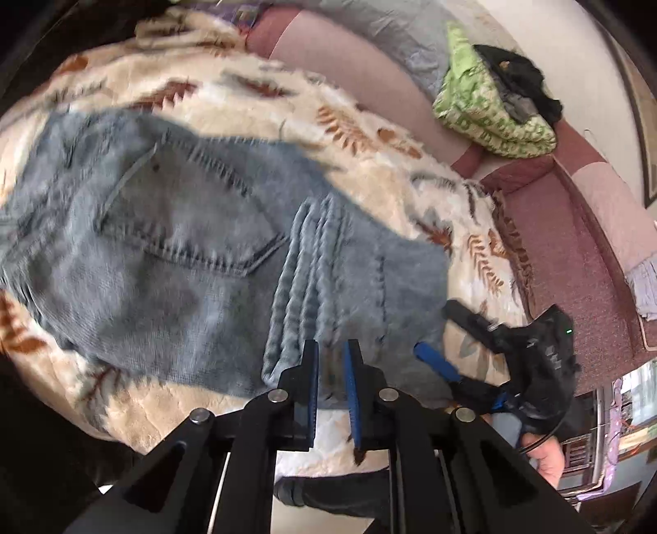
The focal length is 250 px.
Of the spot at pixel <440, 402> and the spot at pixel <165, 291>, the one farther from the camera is the spot at pixel <440, 402>.
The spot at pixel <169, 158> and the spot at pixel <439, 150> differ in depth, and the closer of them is the spot at pixel <169, 158>.
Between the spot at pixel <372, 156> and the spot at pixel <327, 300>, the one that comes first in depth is the spot at pixel <327, 300>.
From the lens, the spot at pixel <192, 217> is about 14.1 centimeters away.
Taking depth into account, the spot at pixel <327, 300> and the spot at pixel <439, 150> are 69.5 centimeters apart.
